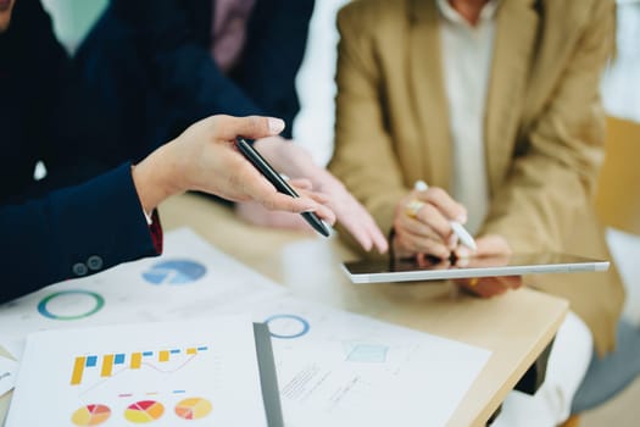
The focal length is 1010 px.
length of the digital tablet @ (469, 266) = 267 millimeters.
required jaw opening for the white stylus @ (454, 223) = 8 millimeters.
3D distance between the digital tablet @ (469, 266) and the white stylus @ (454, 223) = 110 millimeters.
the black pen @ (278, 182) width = 11 millimeters.
